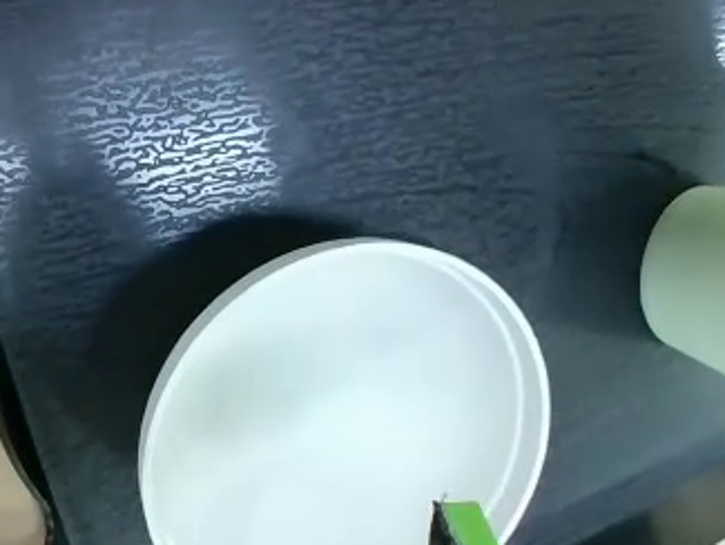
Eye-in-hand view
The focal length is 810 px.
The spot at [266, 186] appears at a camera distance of 23.4 cm.
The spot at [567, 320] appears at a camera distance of 29.1 cm.
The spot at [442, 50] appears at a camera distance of 24.9 cm.
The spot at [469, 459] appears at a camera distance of 23.4 cm.
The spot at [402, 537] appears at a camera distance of 23.3 cm.
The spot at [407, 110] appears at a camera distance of 24.8 cm.
